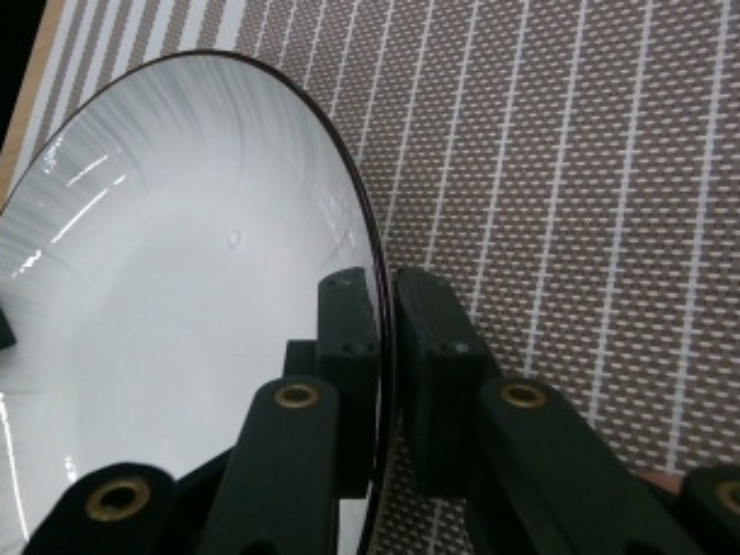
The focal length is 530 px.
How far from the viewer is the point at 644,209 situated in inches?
3.93

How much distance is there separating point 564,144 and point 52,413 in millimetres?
184

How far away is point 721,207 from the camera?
94 millimetres

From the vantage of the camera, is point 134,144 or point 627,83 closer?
point 627,83

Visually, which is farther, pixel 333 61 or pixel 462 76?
pixel 333 61

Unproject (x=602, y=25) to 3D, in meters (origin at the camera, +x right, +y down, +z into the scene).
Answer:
(0.048, -0.052, 0.112)

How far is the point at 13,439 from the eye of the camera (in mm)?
176

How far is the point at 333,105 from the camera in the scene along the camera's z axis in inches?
5.80

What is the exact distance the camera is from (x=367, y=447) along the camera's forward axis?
73 millimetres

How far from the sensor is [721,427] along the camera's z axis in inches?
3.41

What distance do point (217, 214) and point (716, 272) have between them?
0.122m

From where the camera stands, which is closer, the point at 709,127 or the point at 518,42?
the point at 709,127

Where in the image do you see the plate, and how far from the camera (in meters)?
[175, 318], 0.159 meters

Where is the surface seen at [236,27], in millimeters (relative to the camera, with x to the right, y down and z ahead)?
(-47, -87, 181)

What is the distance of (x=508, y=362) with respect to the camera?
106 mm

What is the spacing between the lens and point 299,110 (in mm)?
106

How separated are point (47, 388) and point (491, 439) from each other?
17.6 cm
